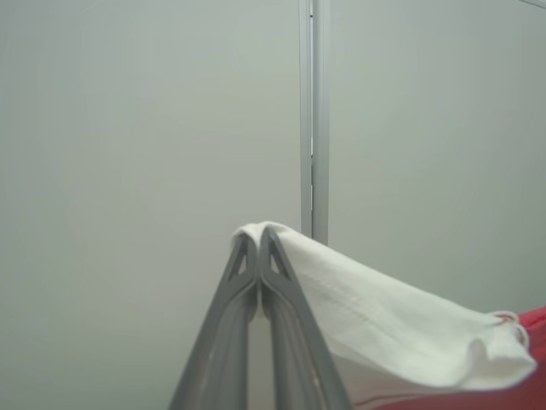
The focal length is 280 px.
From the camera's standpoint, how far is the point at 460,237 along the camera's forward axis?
2.856 ft

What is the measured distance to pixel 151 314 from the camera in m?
0.575

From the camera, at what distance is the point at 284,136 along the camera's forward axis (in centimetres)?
65.7

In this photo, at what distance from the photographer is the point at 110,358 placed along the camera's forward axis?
547mm

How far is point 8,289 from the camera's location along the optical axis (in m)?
0.479

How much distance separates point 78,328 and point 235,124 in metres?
0.530

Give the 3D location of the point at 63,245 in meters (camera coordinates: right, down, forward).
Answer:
(-0.403, 0.077, 0.512)

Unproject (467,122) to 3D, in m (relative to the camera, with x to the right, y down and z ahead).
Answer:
(0.563, -0.238, 0.816)

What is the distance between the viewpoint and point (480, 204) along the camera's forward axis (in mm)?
883

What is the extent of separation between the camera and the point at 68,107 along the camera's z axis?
0.498 metres

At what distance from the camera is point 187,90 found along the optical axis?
0.568 m

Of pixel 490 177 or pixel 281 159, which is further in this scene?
pixel 490 177

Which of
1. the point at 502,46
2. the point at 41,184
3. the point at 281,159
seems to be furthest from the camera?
the point at 502,46

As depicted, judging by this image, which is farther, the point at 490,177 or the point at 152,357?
the point at 490,177

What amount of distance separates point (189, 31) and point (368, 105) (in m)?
0.444

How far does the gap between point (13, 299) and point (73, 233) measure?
16.3 centimetres

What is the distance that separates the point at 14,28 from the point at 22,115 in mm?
145

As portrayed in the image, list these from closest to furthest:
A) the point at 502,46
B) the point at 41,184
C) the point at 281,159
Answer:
1. the point at 41,184
2. the point at 281,159
3. the point at 502,46

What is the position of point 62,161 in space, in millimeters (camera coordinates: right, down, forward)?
(-395, -83, 505)

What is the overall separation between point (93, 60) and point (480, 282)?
1.231 m

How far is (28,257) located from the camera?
0.490 metres

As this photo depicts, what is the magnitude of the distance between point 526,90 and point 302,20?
30.35 inches
